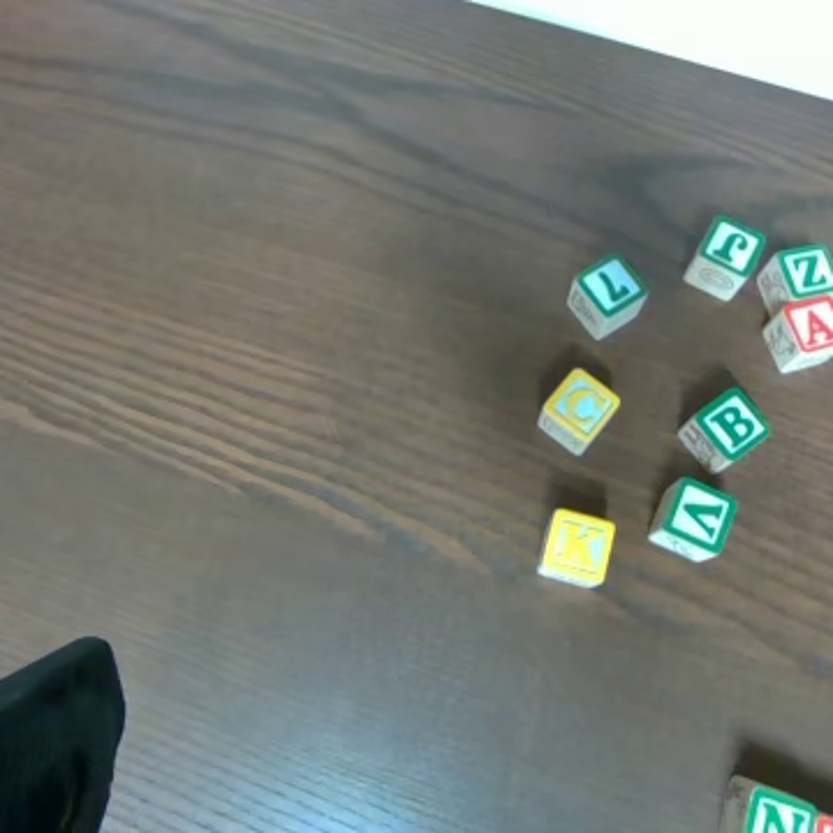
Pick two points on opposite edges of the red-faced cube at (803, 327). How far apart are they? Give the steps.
Physical size ≈ 3.5 cm
Opposite edges: (792, 304), (821, 362)
Apparent size = √((821 - 792)² + (362 - 304)²) = 65 px
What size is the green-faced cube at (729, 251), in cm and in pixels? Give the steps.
Physical size ≈ 4.0 cm
Opposite edges: (710, 291), (743, 225)
Apparent size = √((743 - 710)² + (291 - 225)²) = 74 px
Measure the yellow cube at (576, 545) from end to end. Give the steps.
Physical size ≈ 3.2 cm
Opposite edges: (568, 580), (584, 515)
Apparent size = √((584 - 568)² + (580 - 515)²) = 67 px
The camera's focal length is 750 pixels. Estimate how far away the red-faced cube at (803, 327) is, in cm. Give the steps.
Distance from the camera = focal length × physical size / apparent size = 750 × 3.5 / 65 = 40.4 cm
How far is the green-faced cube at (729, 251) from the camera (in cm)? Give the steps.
Distance from the camera = focal length × physical size / apparent size = 750 × 4.0 / 74 = 40.5 cm
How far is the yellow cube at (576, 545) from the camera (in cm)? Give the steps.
Distance from the camera = focal length × physical size / apparent size = 750 × 3.2 / 67 = 35.8 cm
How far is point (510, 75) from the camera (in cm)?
47.8
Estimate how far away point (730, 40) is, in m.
0.46
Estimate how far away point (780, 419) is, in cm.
41.5
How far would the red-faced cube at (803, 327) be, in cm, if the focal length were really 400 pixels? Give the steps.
Distance from the camera = focal length × physical size / apparent size = 400 × 3.5 / 65 = 21.5 cm
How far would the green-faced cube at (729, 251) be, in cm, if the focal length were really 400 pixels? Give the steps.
Distance from the camera = focal length × physical size / apparent size = 400 × 4.0 / 74 = 21.6 cm
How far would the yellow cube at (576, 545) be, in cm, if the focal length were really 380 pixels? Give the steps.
Distance from the camera = focal length × physical size / apparent size = 380 × 3.2 / 67 = 18.1 cm
